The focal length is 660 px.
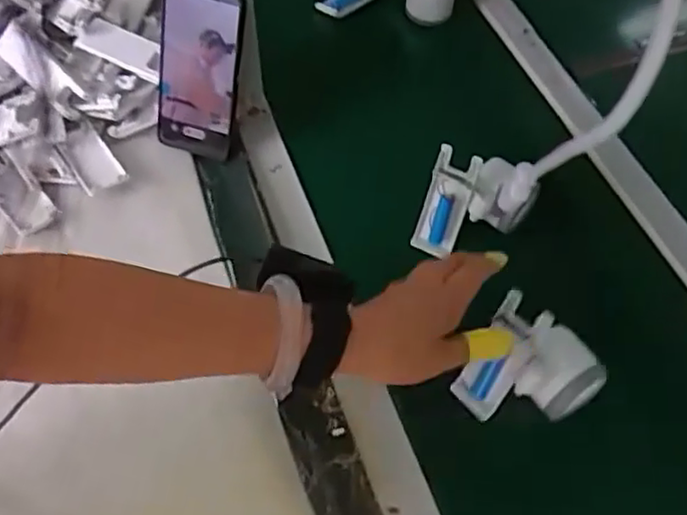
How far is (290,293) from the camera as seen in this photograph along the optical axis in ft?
1.394

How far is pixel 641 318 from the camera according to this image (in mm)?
673

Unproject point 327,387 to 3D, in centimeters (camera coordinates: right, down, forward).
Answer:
(-1.2, 10.2, 54.1)

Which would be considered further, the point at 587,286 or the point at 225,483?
the point at 587,286

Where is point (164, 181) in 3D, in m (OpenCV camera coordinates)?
(-0.184, -0.079, 0.684)

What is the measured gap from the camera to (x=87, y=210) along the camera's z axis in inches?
27.70

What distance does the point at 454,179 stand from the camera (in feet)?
1.910

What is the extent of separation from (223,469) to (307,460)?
62mm

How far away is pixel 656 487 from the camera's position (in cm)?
72.3

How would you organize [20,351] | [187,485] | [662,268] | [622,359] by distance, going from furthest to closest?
1. [622,359]
2. [662,268]
3. [187,485]
4. [20,351]

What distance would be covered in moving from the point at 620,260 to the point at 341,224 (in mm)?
538

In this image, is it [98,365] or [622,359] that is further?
[622,359]

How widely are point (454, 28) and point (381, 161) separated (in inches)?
10.45

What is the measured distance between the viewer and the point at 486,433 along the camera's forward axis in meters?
0.769

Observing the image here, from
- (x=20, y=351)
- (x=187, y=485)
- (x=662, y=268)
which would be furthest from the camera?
(x=662, y=268)

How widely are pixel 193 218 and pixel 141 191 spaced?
0.059 m

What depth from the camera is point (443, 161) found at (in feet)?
1.899

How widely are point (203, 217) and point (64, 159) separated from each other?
14.7 cm

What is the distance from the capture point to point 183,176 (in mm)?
677

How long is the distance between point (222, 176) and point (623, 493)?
55.1 centimetres

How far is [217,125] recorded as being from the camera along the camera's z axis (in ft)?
2.065

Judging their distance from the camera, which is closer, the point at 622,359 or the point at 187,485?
the point at 187,485

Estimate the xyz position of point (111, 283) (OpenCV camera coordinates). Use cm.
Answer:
(-13.3, 1.4, 39.0)
